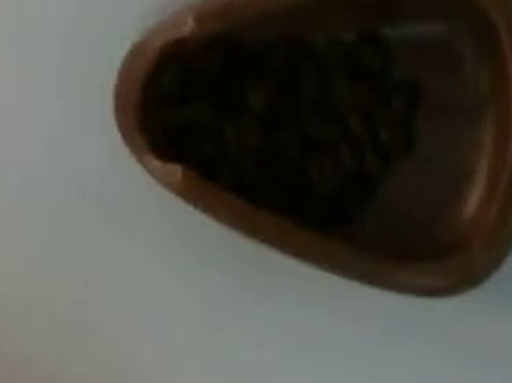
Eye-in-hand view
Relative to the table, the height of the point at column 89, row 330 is 0.0 cm.
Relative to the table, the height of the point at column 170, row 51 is 1.8 cm.
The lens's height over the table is 30.7 cm.
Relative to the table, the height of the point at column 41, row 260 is 0.0 cm.
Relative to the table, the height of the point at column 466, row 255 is 2.3 cm.
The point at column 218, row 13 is 2.2 cm above the table.
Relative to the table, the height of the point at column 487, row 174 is 1.7 cm.
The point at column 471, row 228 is 2.0 cm above the table.
